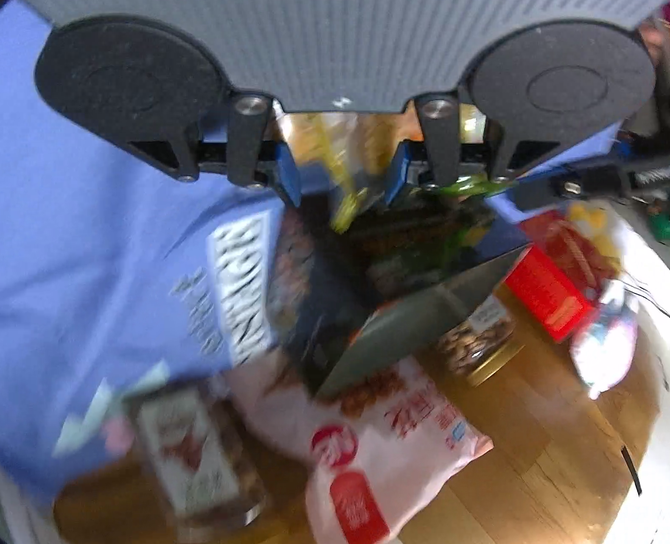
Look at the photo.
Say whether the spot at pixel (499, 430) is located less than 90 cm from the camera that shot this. Yes
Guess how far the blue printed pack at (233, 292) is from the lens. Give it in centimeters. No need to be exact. 19
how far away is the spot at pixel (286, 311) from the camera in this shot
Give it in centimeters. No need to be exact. 21
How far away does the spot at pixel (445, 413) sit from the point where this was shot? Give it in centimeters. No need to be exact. 30
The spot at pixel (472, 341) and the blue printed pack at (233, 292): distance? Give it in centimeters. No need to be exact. 28
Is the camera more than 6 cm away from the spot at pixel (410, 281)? Yes
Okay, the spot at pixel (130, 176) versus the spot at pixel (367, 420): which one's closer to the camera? spot at pixel (130, 176)
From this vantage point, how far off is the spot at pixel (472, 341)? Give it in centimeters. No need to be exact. 34
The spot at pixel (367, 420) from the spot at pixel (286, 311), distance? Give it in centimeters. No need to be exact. 14
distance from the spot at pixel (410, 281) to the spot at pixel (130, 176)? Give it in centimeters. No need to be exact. 13
